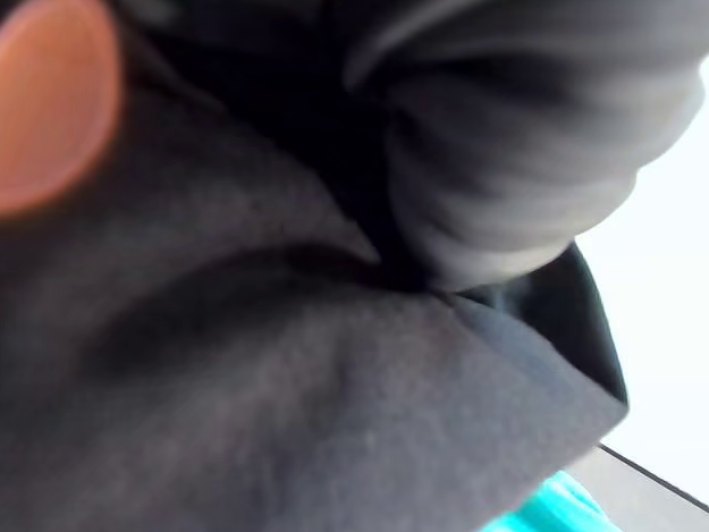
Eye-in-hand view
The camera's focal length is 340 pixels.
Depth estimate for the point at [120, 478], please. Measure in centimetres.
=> It's about 5.5 centimetres away.
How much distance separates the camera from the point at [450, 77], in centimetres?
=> 4.9 centimetres or so.
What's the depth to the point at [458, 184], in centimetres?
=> It's about 6.3 centimetres away.
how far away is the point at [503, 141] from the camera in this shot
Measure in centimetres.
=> 5.3 centimetres, roughly.
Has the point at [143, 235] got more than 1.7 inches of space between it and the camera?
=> Yes.
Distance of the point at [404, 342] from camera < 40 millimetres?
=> No.
